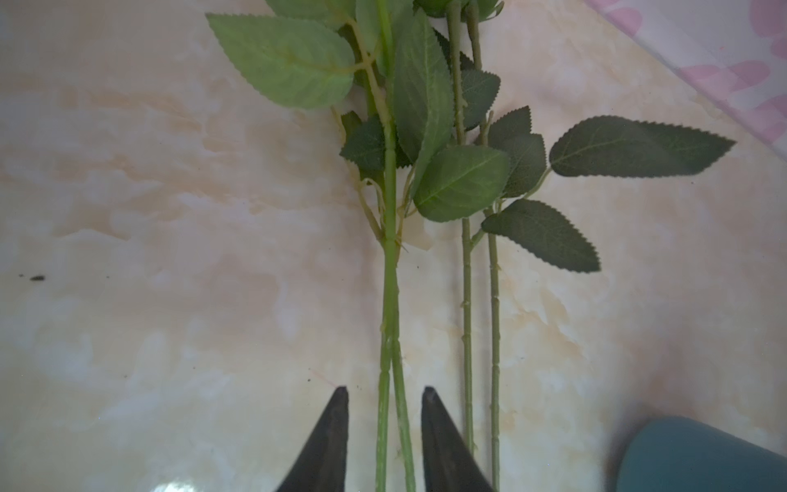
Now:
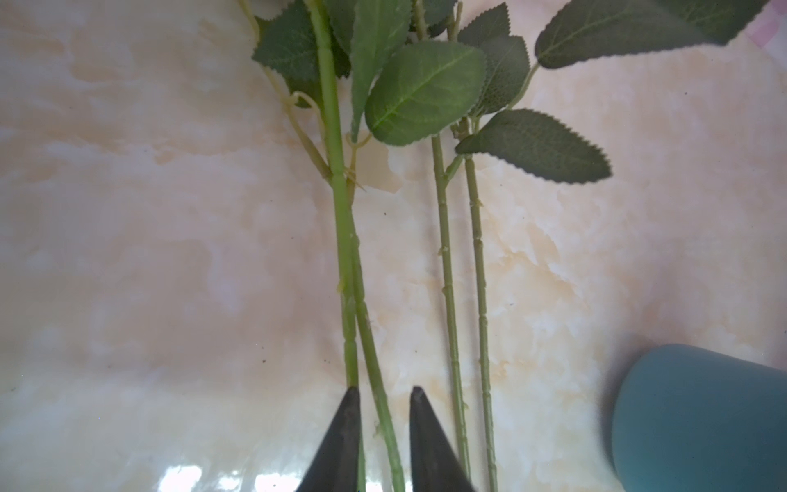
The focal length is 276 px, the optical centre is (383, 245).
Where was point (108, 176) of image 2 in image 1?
[216, 220]
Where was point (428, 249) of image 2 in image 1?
[452, 301]
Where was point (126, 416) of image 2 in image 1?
[200, 411]
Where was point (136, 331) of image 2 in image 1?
[217, 342]
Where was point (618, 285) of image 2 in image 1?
[625, 352]
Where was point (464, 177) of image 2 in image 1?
[486, 243]
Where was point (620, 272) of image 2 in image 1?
[627, 340]
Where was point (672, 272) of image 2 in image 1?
[680, 346]
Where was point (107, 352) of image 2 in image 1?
[194, 356]
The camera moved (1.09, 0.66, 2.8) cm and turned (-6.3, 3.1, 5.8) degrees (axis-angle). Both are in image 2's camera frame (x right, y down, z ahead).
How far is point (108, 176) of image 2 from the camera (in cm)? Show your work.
In image 1: (216, 220)
Lens distortion: small
With the camera's turn undone = (216, 220) rotated by (6.3, -3.1, -5.8) degrees = (189, 206)
Disparity in x = 189 - 108 = 81 px
Pixels from centre = 189 - 383 = -194 px
Depth = (focal length · move right - pixels from centre · move ahead) / disparity = (276 · 1.09 - (-194) · 2.8) / 81 = (300.84 - (-543.2)) / 81 = 844.04 / 81 = 10.4 cm
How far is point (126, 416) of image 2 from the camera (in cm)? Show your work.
In image 1: (200, 411)
Lens distortion: small, but non-square pixels can throw off triangulation
Depth by eye ≈ 10.2 cm
